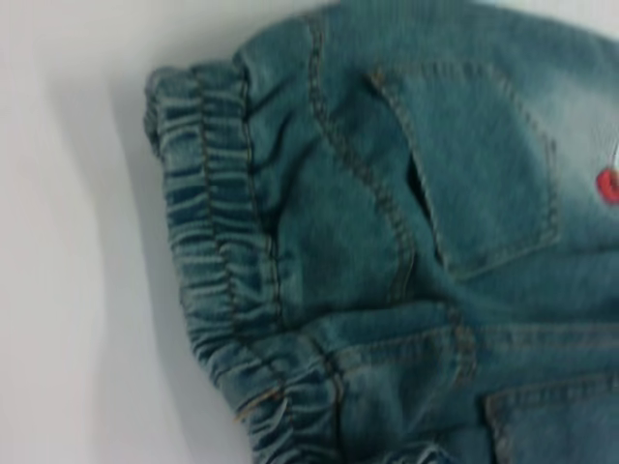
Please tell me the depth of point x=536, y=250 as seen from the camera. 0.336 metres
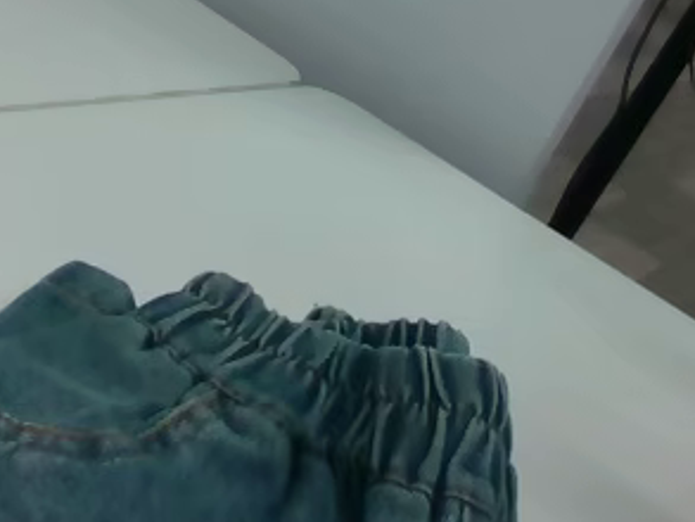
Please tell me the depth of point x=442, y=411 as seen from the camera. 0.479 metres
